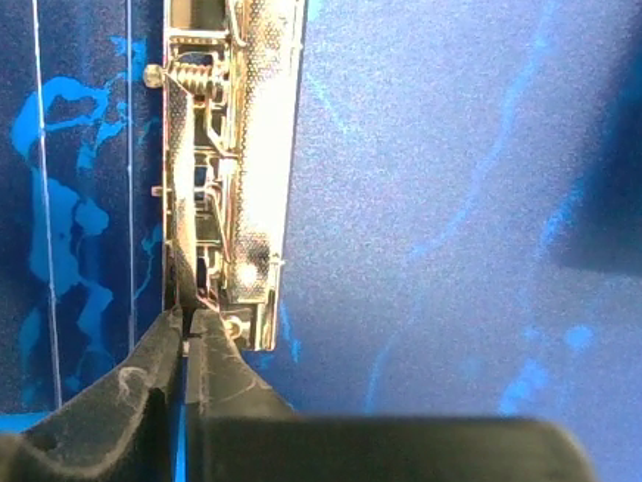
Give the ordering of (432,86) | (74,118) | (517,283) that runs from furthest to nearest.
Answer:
(517,283) > (432,86) > (74,118)

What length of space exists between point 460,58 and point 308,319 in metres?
0.070

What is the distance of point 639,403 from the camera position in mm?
205

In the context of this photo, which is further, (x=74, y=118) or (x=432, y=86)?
(x=432, y=86)

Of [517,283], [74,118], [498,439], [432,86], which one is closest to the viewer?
[498,439]

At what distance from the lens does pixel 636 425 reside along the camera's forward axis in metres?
0.208

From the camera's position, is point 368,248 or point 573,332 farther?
point 573,332

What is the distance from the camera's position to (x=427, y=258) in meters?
0.166

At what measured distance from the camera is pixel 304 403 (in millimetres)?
172

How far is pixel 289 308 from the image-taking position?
16.0 centimetres

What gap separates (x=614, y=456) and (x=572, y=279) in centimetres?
6.9

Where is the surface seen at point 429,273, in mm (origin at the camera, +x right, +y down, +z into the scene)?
(26, 8, 167)

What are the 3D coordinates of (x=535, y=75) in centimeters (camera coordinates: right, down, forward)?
(4.8, -3.7, 15.5)

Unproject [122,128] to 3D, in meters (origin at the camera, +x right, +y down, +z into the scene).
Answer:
(-0.042, -0.024, 0.132)

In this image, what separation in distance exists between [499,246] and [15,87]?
0.397ft

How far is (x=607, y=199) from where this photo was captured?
0.173 meters

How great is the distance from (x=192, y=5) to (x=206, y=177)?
36 millimetres

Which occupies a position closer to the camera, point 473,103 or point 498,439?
point 498,439

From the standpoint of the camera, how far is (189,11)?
0.412ft

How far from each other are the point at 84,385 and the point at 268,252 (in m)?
0.058

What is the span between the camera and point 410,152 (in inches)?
6.04

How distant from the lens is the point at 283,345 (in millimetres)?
164
